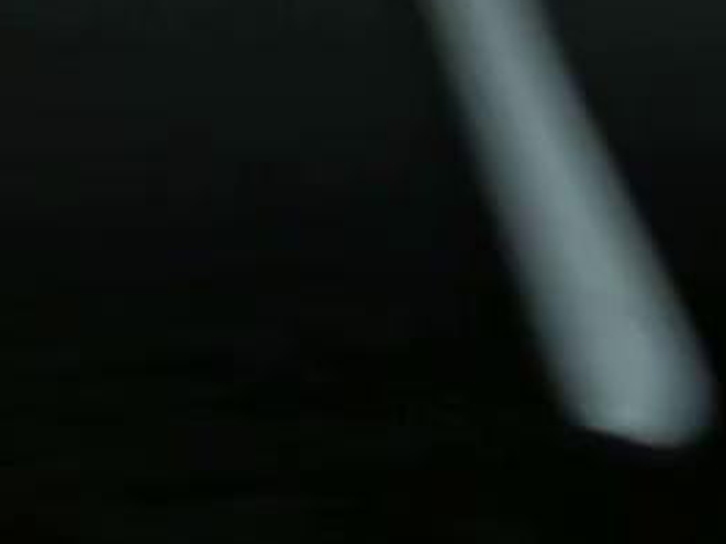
Pixel (215,509) is it farther from camera than pixel (620,28)? Answer yes or no.
No
Which is farther from the spot the photo was taken from, pixel (191,262) or pixel (702,201)?
Pixel (702,201)
pixel (237,361) further than 200 millimetres from cam
Answer yes or no.
Yes
Guess how far pixel (457,438) is from the lens.
Roughly 315 millimetres
Guess how far pixel (672,125) is from the lens.
Roughly 361 millimetres
How far would I have to move to get from pixel (672,125) to pixel (191,262) in a straight line?
Roughly 120 millimetres
